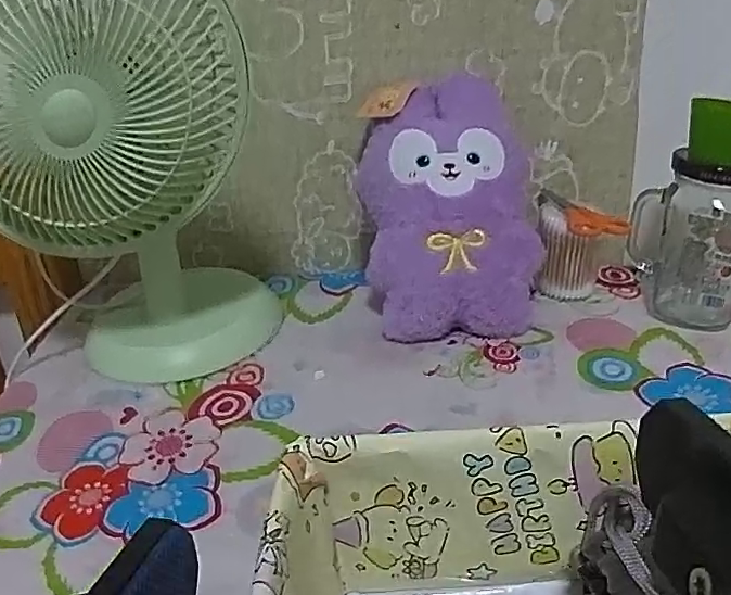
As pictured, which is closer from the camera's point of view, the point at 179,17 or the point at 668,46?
the point at 179,17

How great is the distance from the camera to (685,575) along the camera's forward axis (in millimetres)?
68

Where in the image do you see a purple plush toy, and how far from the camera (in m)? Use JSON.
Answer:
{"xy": [448, 212], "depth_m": 0.501}

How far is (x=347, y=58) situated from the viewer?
1.874 ft

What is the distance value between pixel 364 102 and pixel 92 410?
0.335 m

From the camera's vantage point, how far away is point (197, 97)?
0.390m

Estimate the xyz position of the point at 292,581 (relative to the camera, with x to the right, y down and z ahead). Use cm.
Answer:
(-2.7, 9.5, 21.2)

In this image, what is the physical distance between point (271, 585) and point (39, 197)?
0.999 ft

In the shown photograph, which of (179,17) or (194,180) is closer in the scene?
(179,17)

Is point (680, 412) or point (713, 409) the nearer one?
point (680, 412)

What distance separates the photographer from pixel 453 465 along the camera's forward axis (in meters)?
0.257

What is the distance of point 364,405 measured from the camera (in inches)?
17.75

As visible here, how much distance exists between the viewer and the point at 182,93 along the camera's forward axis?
1.248 ft

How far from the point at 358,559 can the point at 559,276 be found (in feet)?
1.178

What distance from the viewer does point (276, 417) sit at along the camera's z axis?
1.459 feet

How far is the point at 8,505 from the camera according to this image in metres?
0.373

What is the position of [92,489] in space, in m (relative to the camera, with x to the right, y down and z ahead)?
(-0.176, 0.117, 0.387)

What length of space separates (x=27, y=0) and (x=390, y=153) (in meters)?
0.304

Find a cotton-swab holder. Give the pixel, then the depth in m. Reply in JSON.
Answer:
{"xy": [573, 255], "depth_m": 0.552}

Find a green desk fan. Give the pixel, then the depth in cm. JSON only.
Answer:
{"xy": [95, 141], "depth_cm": 37.3}
